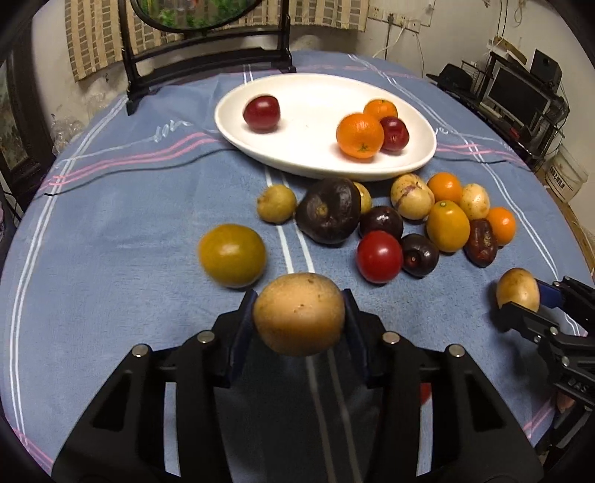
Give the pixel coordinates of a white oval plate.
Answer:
(297, 156)

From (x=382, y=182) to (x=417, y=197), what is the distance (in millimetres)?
47

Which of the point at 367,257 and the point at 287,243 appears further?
the point at 287,243

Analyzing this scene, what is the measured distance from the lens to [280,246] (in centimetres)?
15.7

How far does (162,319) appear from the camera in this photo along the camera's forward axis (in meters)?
0.120

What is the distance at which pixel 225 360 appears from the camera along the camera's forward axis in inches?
2.69

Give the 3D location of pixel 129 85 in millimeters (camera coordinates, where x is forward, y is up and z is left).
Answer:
(291, 305, 341)

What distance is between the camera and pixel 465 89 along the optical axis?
0.798 m

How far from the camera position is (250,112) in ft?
0.692

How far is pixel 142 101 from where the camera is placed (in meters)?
0.339

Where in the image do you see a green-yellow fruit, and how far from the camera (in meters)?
[232, 255], 0.118 meters

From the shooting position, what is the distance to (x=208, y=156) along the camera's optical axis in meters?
0.202

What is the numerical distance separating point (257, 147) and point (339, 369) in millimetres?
202

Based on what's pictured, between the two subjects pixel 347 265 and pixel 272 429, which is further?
pixel 347 265

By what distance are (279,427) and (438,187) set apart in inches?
8.35

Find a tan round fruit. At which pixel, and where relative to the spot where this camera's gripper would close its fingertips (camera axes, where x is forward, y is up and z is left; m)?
(299,314), offset (-0.038, 0.002, -0.001)

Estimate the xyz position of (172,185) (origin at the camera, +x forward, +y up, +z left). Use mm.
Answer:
(187, 46, 116)

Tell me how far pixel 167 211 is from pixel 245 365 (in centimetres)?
13.7

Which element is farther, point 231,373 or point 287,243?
point 287,243

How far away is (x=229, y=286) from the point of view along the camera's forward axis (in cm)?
12.6
